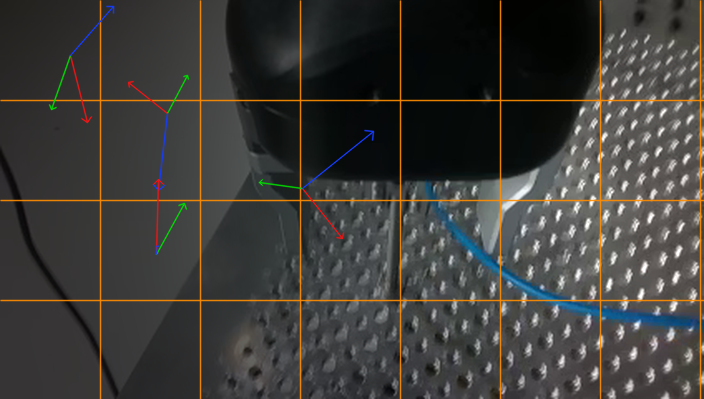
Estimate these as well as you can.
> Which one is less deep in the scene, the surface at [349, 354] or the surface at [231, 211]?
the surface at [349, 354]
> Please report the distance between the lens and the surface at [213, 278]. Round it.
approx. 0.35 m
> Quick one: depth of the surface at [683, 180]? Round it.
approx. 0.37 m
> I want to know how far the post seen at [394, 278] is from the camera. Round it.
approx. 0.33 m
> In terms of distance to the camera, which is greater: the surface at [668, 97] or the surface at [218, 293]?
the surface at [668, 97]
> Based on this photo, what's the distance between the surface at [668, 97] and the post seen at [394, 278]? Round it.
approx. 0.28 m
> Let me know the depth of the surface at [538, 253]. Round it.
approx. 0.35 m
